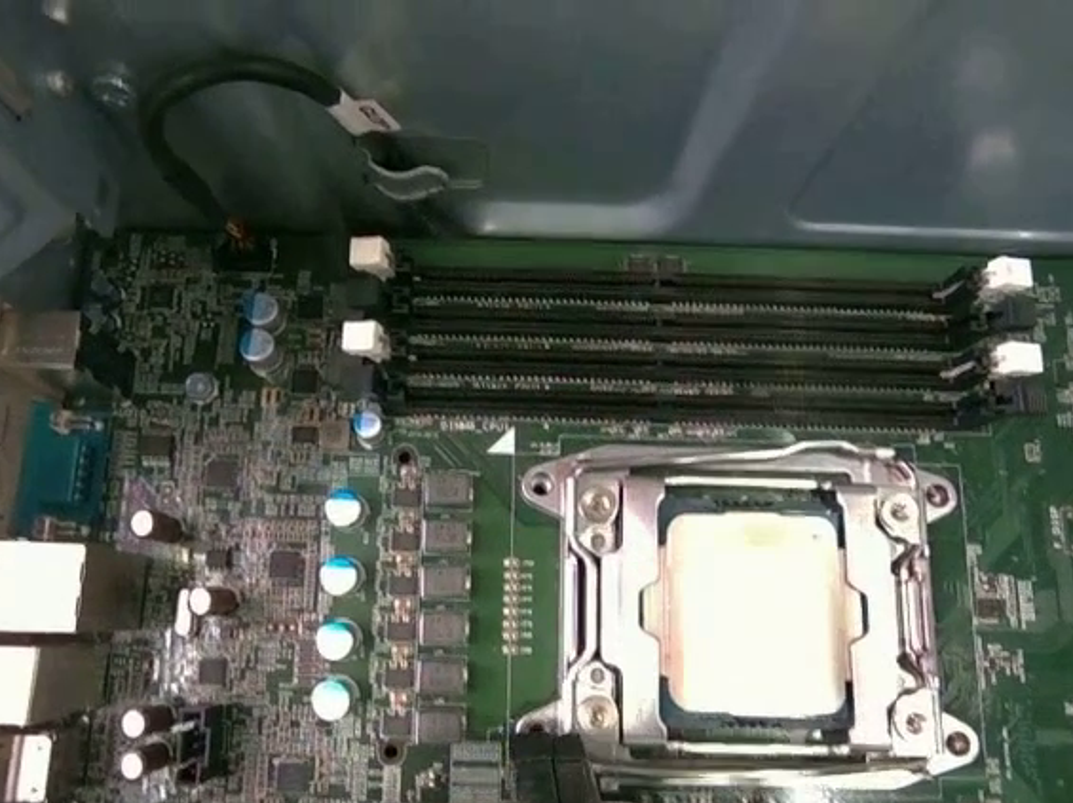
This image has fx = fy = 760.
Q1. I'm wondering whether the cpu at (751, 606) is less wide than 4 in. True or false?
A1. true

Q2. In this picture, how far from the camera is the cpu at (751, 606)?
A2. roughly 0.164 m

